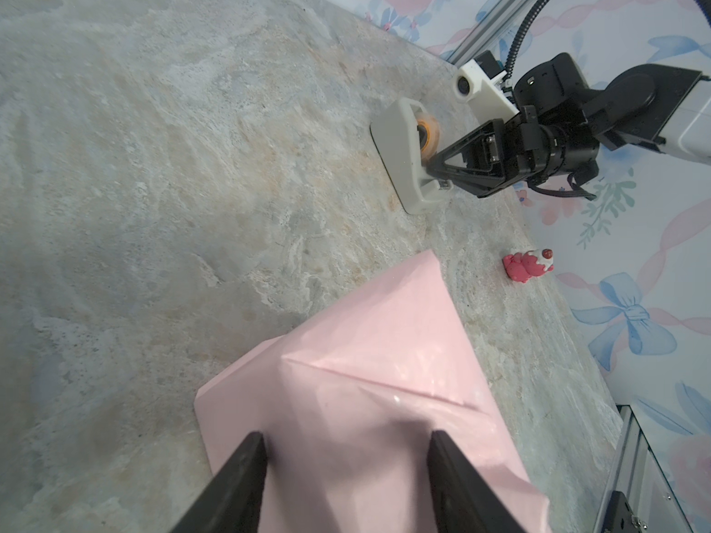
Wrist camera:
How far off is the point at (153, 80) from whoever took this picture?
a: 18 in
b: 9 in

b

does the dispenser located at (397, 151) exceed 30 in in distance from the camera
a: No
b: Yes

a

How far does the camera sit from the point at (302, 498)?
a: 2 in
b: 3 in

b

